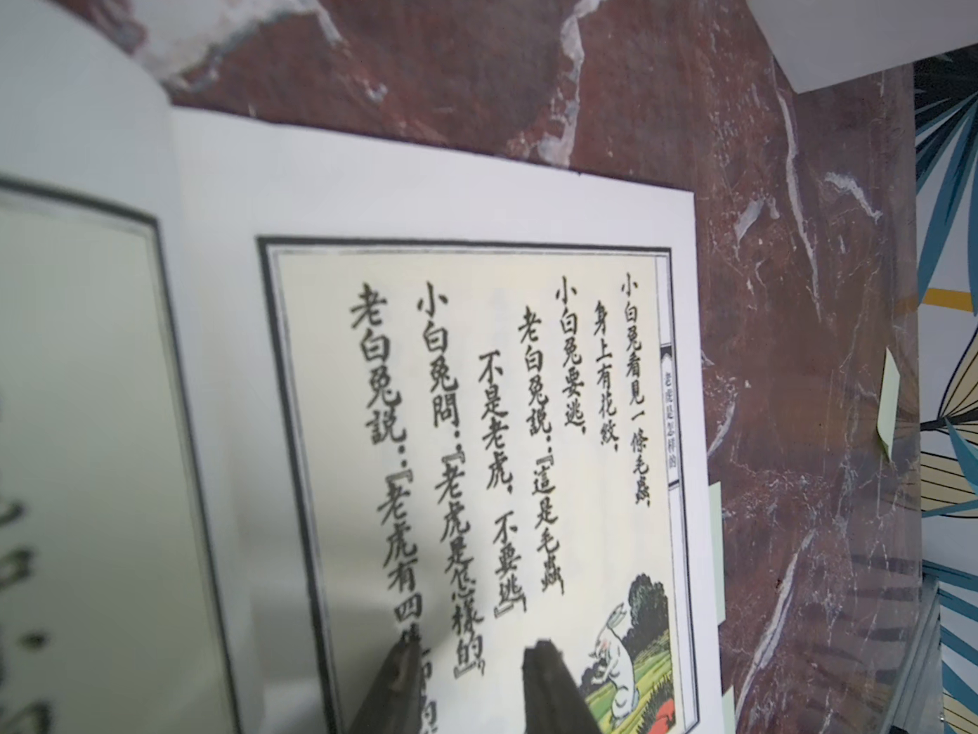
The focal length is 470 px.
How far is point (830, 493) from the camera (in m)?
0.281
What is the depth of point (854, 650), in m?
0.323
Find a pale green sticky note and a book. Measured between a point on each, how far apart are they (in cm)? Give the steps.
Pale green sticky note: at (718, 522), depth: about 19.0 cm
Book: at (249, 398), depth: about 7.7 cm
Difference across the image: about 14.4 cm
Depth difference = 19.0 - 7.7 = 11.3 cm
Total distance = sqrt(difference across the image^2 + depth difference^2) = sqrt(14.4^2 + 11.3^2) = 18.3 cm
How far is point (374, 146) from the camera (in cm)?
9.3
